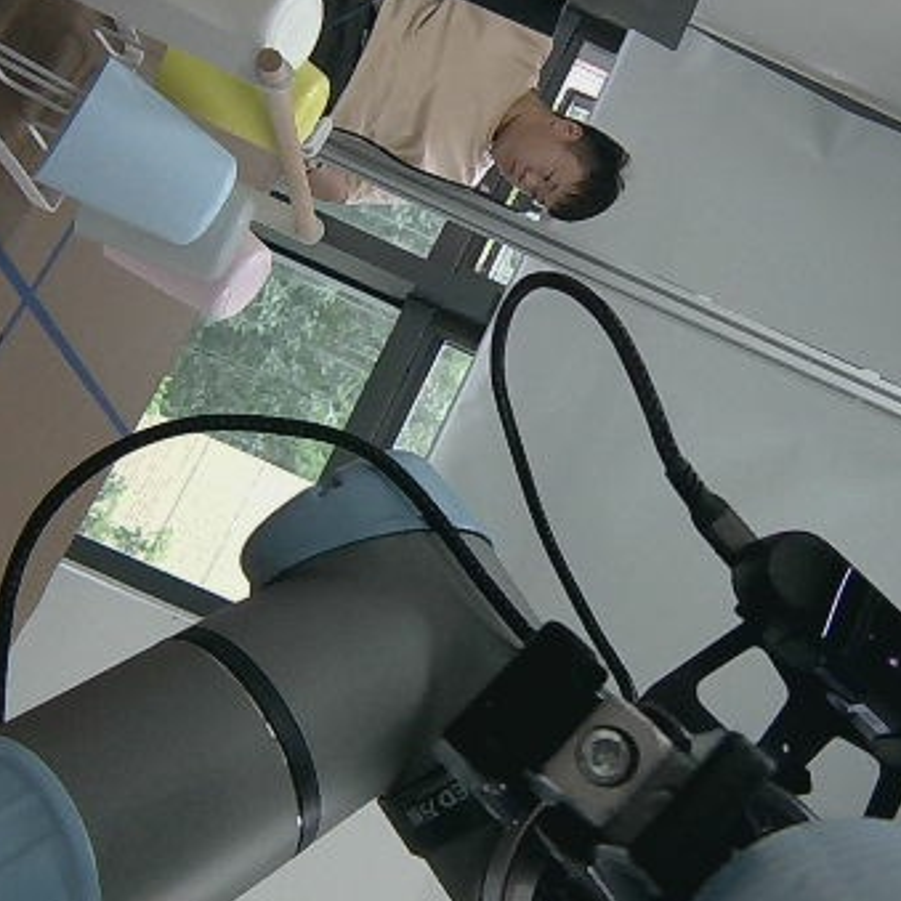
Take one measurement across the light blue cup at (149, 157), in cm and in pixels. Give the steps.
True size ≈ 6.4 cm
Edges: (110, 216), (180, 112)
Size in the image = sqrt((180 - 110)^2 + (216 - 112)^2) = 125 px
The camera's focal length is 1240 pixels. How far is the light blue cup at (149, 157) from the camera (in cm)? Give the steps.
Distance = focal length * true size / size in the image = 1240 * 6.4 / 125 = 63.5 cm
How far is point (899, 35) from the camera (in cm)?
271.3
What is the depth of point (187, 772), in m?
0.350
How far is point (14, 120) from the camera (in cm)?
74.3
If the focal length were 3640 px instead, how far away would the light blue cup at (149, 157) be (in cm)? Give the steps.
Distance = focal length * true size / size in the image = 3640 * 6.4 / 125 = 186.4 cm
